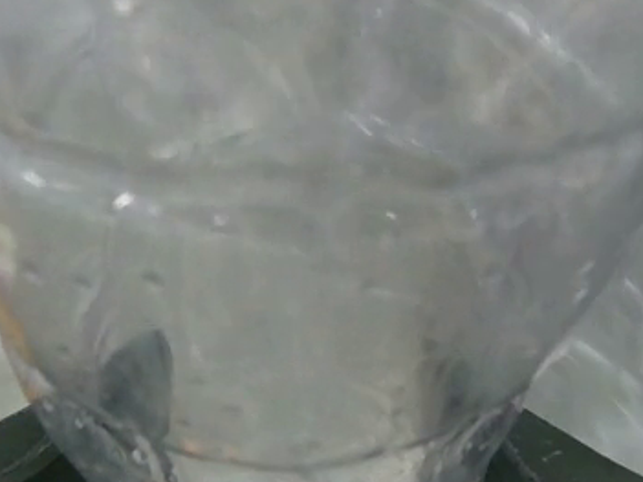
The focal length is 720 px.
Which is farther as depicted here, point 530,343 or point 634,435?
point 530,343

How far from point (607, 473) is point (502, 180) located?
0.205 meters

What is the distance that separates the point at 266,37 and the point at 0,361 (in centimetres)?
20.2

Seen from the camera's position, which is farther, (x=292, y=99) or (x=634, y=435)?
(x=292, y=99)

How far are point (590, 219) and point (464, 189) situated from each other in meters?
0.050

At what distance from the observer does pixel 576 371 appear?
267 mm

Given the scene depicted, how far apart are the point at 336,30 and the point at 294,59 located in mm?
22

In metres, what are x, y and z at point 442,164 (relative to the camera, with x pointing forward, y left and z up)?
(0.283, -0.048, 0.030)

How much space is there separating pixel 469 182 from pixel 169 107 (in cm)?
12.1

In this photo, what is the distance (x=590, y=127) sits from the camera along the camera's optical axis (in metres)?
0.276

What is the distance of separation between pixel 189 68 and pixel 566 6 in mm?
152

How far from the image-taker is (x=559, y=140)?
0.912ft

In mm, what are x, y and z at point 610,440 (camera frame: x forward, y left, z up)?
(260, -107, -74)

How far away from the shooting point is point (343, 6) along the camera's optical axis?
0.301 m

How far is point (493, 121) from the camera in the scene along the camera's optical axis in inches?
11.23

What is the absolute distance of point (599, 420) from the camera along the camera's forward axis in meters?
0.263

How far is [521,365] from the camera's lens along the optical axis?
28.1 cm

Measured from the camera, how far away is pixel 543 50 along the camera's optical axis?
28.6 centimetres

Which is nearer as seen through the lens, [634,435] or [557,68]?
[634,435]

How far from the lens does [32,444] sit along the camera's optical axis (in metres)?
0.093

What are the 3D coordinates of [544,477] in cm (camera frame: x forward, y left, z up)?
(8.1, -2.6, -2.7)
